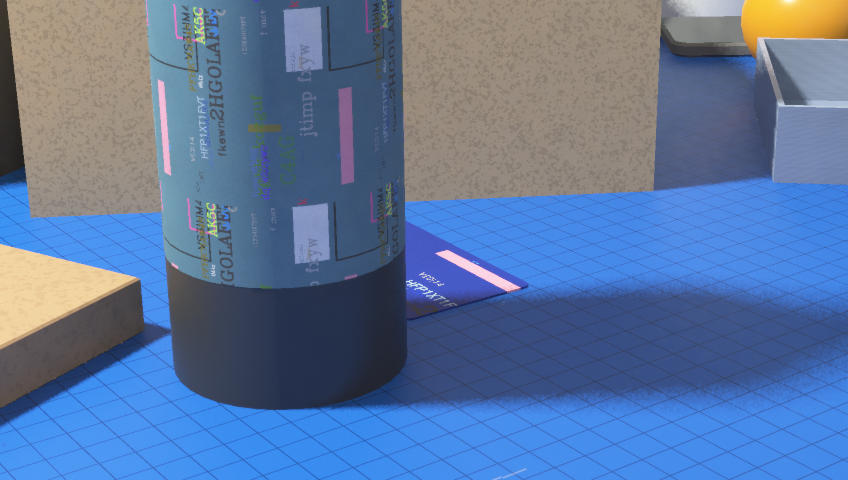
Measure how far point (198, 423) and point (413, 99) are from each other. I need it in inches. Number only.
8

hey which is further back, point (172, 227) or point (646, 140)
point (646, 140)

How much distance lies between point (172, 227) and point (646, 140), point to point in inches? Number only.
10

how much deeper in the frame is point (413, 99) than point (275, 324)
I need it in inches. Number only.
7

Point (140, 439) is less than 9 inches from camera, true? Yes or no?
no

